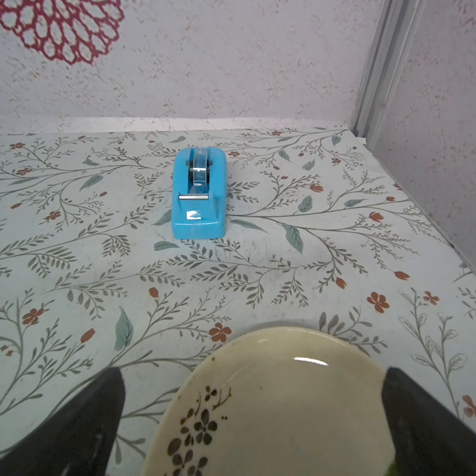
If this image were spun half a turn, would the gripper appear right of the blue tape dispenser?
no
Seen from the camera, to align the gripper with the blue tape dispenser, should I move the gripper right or left?
left
